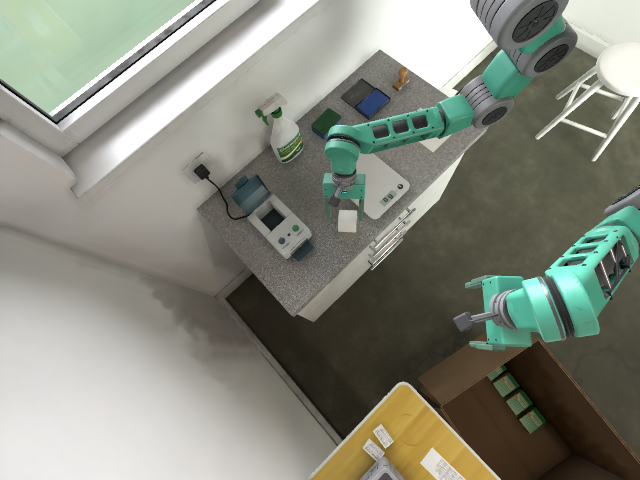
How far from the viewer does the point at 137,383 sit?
694mm

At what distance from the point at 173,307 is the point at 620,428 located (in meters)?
1.965

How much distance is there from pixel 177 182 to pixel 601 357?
6.488ft

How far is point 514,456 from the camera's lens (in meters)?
1.505

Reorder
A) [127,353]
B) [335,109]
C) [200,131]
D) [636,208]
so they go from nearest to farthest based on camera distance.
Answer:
[636,208]
[127,353]
[200,131]
[335,109]

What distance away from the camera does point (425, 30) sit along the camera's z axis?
4.651ft

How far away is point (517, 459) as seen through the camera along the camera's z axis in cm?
150.1

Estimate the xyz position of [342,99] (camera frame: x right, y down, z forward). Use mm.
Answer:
(81, -506, 1217)

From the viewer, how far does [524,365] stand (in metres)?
1.416

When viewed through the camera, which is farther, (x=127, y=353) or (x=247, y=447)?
(x=247, y=447)

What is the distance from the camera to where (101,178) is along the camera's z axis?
778 millimetres

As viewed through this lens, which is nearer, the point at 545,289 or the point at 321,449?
the point at 545,289

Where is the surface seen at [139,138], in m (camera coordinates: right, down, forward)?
(-0.427, -0.240, 0.799)

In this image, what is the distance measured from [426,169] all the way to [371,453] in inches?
33.77

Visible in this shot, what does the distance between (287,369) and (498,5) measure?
164.1cm

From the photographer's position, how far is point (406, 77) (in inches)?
47.14

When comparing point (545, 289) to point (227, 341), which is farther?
point (227, 341)

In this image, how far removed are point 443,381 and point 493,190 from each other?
1133mm

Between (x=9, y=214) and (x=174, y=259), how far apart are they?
58.6cm

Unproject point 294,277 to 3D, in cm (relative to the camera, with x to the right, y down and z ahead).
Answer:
(-7.9, 11.6, 104.7)

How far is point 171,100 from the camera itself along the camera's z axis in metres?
0.822

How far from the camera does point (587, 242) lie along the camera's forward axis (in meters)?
0.581

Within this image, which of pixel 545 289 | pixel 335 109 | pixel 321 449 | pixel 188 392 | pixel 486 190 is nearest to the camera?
pixel 545 289
